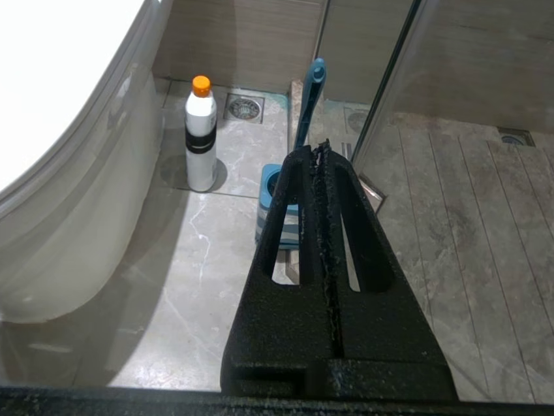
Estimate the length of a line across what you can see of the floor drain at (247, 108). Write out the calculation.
True span: about 9.6 cm
Endpoints: (226, 106), (262, 110)
Apparent span = sqrt((262 - 226)^2 + (110 - 106)^2) = 36 px
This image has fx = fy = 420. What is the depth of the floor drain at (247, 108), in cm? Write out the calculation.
Distance = focal length * true span / apparent span = 420 * 9.6 / 36 = 112.0 cm
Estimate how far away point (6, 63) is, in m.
0.476
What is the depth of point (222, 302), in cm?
79.7
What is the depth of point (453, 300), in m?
0.804
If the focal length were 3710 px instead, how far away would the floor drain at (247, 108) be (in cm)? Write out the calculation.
Distance = focal length * true span / apparent span = 3710 * 9.6 / 36 = 989.3 cm
